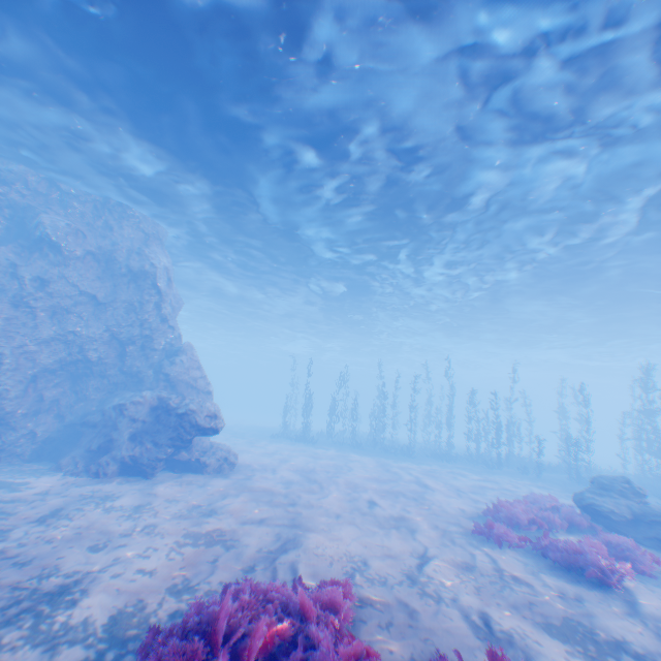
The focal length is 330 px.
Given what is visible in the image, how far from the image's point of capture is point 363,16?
8.16m

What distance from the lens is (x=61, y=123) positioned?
495 inches

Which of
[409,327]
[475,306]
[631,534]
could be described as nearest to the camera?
[631,534]

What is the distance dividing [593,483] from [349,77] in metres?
16.8

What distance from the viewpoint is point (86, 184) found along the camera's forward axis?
1628cm

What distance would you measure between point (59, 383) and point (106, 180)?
9711 mm

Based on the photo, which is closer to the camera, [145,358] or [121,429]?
[121,429]

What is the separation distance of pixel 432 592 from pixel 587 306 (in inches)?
1067

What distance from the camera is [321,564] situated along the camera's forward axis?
705 cm

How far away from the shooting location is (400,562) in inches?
296

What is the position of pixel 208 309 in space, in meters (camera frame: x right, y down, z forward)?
(-14.11, -2.44, 38.09)

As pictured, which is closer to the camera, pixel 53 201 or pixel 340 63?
pixel 340 63

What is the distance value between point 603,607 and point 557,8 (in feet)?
42.3

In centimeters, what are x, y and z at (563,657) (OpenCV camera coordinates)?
(347, 488, 493)

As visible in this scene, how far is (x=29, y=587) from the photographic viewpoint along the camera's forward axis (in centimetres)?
534

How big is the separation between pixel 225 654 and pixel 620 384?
3268 inches

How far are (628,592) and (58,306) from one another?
21119 mm

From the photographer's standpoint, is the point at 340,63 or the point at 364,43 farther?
the point at 340,63

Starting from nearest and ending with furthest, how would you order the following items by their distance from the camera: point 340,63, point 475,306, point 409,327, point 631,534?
point 340,63 → point 631,534 → point 475,306 → point 409,327

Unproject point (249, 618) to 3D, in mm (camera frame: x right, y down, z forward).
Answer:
(-1034, 3668, 4215)

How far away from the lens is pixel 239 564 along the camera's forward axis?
22.0 ft

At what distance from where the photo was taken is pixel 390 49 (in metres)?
8.84

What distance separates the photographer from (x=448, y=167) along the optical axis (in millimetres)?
12828
